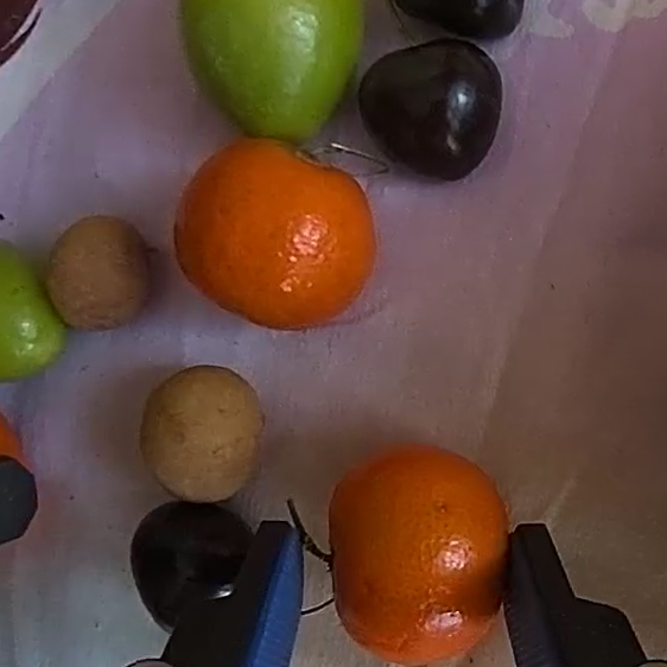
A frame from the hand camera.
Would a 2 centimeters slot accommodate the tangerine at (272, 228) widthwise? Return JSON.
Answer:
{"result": false}
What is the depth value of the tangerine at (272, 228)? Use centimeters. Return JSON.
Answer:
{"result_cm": 12.1}
